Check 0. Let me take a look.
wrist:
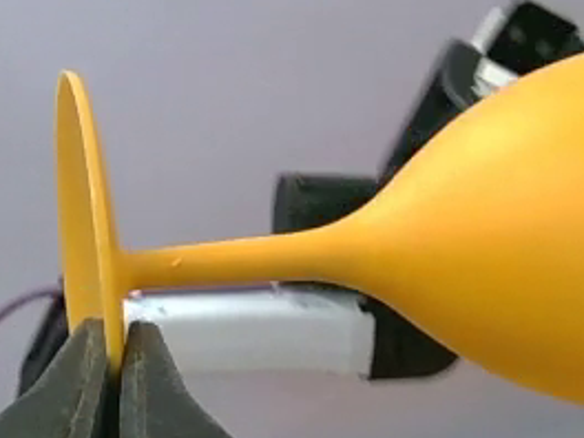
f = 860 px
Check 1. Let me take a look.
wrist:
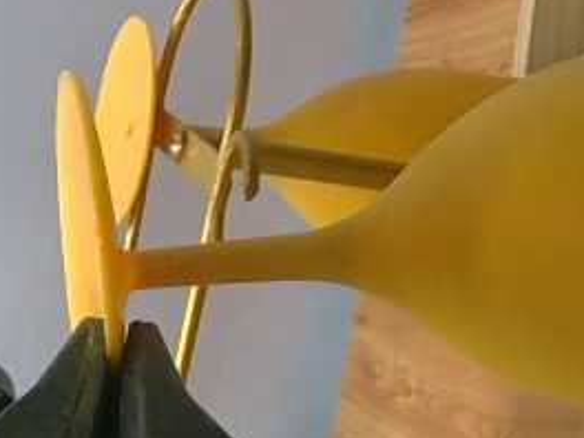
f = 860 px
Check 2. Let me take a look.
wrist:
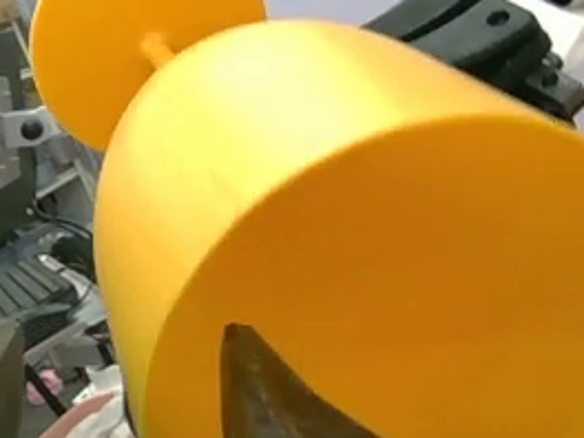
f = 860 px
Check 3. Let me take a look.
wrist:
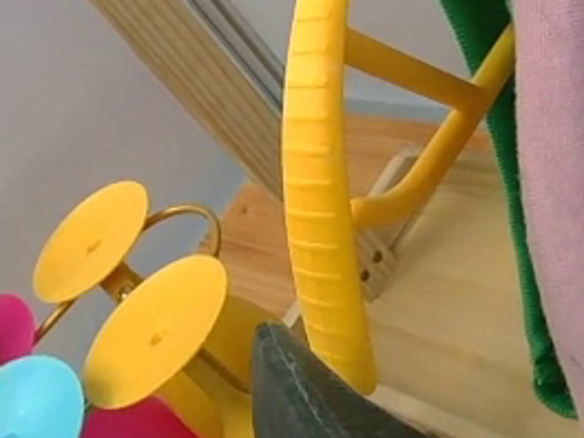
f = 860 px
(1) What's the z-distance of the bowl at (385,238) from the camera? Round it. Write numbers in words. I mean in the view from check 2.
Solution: Thirteen centimetres
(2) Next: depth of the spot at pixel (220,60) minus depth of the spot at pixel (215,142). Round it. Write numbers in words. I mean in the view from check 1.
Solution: Sixty-two centimetres
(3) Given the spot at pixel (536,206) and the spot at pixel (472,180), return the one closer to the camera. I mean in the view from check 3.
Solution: The spot at pixel (536,206)
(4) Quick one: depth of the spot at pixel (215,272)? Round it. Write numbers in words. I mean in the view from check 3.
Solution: Thirty-five centimetres
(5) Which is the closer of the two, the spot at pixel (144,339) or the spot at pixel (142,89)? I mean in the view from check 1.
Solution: The spot at pixel (144,339)
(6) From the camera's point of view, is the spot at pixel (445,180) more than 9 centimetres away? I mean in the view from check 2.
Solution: Yes
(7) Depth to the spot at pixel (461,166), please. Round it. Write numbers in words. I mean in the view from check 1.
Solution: Fifteen centimetres
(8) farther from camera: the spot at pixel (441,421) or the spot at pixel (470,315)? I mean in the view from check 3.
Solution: The spot at pixel (470,315)
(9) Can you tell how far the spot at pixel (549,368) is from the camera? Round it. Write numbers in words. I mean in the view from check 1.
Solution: Fifteen centimetres
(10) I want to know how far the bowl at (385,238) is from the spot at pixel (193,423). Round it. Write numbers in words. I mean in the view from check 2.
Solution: Four centimetres
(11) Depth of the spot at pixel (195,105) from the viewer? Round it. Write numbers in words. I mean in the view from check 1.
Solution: Eighty-six centimetres
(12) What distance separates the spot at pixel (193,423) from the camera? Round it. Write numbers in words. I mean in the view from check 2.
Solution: Thirteen centimetres
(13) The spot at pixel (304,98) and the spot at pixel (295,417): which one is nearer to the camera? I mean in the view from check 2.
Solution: The spot at pixel (295,417)
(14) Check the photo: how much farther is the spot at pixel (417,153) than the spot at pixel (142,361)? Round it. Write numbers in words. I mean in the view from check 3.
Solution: Forty-seven centimetres
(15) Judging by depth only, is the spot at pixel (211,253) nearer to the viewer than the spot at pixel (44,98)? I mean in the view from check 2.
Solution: Yes
